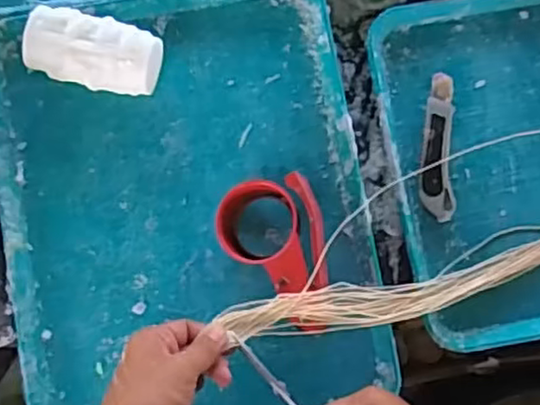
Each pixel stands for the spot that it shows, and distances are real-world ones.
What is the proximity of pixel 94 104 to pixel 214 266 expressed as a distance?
19.9cm

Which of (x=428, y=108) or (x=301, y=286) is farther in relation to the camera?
(x=428, y=108)

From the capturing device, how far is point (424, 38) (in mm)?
670

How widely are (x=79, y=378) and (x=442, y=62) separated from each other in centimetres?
47.4

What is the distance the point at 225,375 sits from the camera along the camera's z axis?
1.668ft

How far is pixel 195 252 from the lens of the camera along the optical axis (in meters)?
0.65

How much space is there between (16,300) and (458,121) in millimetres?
463

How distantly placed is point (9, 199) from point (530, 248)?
1.658ft

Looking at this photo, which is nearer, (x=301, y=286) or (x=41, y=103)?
(x=301, y=286)

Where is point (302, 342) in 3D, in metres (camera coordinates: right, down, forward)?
(0.031, 0.134, 0.631)

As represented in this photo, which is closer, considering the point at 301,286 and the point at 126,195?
the point at 301,286

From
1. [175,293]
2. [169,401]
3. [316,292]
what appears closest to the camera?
[169,401]

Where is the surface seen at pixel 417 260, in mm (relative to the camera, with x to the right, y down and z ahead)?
(142, 56, 634)

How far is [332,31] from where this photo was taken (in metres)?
0.67

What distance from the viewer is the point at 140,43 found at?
610 millimetres

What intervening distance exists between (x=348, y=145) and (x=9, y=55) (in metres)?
0.35

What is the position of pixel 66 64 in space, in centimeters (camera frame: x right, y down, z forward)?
(-18.8, -12.8, 61.6)

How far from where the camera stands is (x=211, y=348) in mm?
502

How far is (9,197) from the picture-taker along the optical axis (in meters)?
0.64

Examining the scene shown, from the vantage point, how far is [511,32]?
0.67 m

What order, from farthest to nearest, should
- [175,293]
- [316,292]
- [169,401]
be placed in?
[175,293] > [316,292] > [169,401]

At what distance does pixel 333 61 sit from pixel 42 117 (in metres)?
0.29

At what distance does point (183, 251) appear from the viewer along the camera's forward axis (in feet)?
2.12
